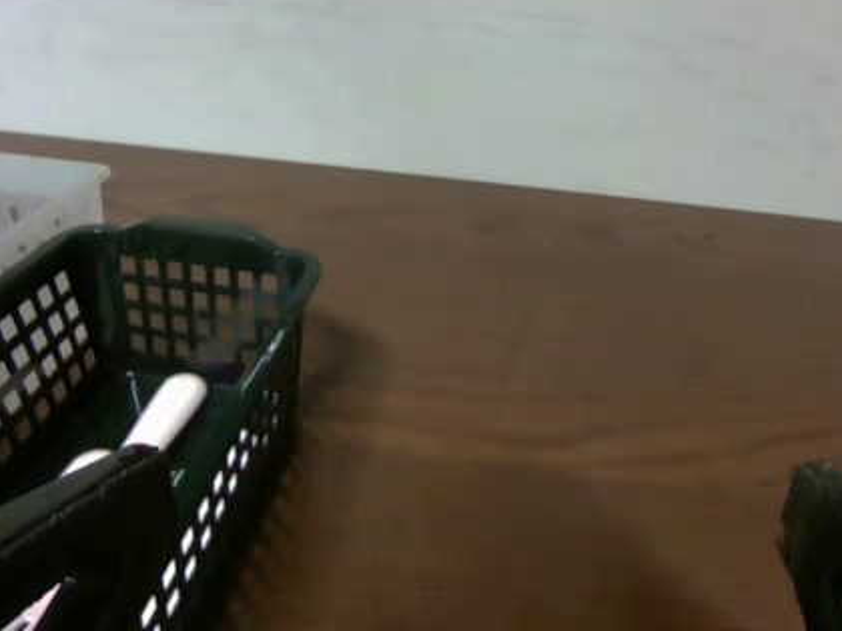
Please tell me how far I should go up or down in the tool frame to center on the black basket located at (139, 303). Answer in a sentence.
It's 84 mm down.
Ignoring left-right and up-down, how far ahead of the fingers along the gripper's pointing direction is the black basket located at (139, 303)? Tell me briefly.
About 222 mm.
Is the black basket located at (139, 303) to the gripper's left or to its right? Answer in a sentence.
I'm going with left.
